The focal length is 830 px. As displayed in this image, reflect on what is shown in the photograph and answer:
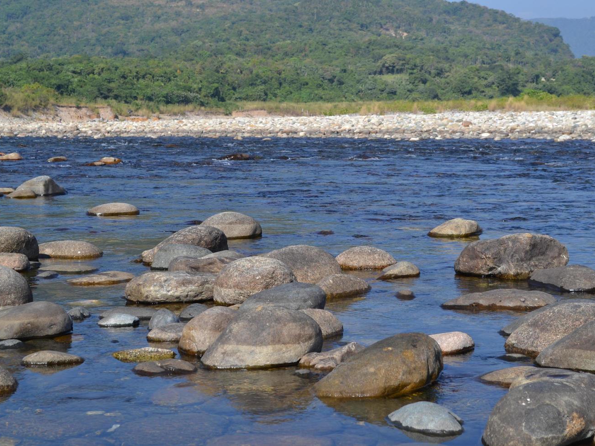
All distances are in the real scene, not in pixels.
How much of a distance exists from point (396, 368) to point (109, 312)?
3.04m

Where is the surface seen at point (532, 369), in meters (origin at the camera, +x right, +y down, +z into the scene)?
(1.61, 1.01, 5.72)

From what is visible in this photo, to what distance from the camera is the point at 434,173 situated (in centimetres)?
2124

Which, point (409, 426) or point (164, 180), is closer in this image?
point (409, 426)

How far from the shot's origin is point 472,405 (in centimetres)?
540

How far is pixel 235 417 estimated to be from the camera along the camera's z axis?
17.1 ft

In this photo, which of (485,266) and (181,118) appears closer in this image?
(485,266)

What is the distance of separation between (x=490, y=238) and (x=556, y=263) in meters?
2.13

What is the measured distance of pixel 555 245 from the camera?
958 centimetres

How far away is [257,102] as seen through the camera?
6482cm

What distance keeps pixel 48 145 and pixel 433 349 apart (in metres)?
28.2

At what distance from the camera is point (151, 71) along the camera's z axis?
220 feet

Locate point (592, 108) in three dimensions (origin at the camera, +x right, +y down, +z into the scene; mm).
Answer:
(15784, -6102, 44626)

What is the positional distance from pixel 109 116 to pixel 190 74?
18.1 meters

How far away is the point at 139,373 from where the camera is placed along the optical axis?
6053 millimetres

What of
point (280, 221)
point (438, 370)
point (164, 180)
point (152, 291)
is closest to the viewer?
point (438, 370)

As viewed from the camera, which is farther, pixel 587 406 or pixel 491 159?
pixel 491 159

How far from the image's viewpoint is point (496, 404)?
4982 millimetres

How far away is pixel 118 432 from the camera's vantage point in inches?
197

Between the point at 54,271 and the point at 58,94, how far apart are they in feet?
162

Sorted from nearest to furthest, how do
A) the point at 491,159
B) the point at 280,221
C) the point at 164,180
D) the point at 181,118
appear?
the point at 280,221 < the point at 164,180 < the point at 491,159 < the point at 181,118

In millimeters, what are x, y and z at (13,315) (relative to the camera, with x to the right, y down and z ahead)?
(-2375, 774, 6981)

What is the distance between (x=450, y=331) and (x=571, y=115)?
33.1 metres
